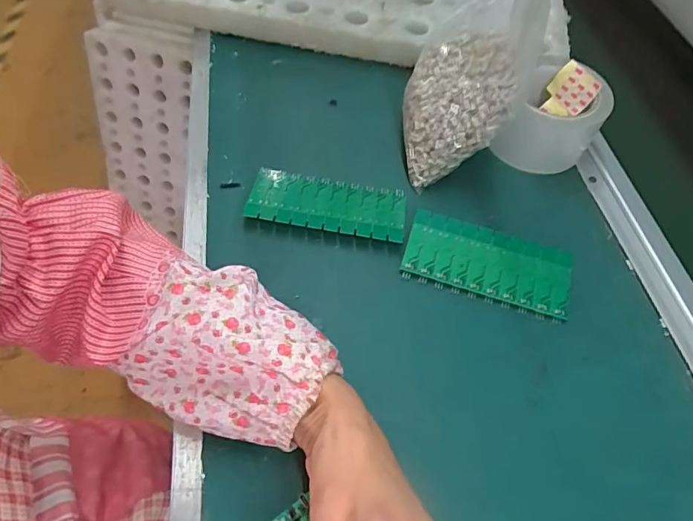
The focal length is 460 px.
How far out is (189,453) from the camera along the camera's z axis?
0.297m

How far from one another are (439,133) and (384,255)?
119mm

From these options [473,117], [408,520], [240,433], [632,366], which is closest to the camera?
[408,520]

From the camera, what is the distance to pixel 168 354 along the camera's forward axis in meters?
0.273

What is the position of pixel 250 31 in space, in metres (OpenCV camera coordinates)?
(-0.111, -0.265, 0.528)

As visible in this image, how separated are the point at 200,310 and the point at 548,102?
40.4 cm

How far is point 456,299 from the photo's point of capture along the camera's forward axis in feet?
1.241

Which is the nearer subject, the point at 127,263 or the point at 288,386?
the point at 288,386

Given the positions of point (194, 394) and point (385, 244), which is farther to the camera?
point (385, 244)

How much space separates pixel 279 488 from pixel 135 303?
14.9 cm

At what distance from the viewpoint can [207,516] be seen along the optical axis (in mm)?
280

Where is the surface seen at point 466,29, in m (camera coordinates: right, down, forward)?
(0.112, -0.215, 0.428)

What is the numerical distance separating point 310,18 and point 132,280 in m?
0.374

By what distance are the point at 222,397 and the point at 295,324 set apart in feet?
0.211

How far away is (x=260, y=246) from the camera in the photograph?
39.2cm

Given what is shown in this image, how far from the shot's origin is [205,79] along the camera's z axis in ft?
1.663

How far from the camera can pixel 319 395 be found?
26.5 centimetres

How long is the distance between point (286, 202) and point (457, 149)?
0.528ft

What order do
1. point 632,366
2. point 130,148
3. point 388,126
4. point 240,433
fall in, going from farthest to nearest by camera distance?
point 130,148 → point 388,126 → point 632,366 → point 240,433

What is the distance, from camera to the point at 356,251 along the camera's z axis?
391 millimetres

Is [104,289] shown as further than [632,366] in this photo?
No

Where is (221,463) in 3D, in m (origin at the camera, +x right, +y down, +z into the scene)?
(-0.081, 0.132, 0.297)

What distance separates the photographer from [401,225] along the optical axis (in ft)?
1.311
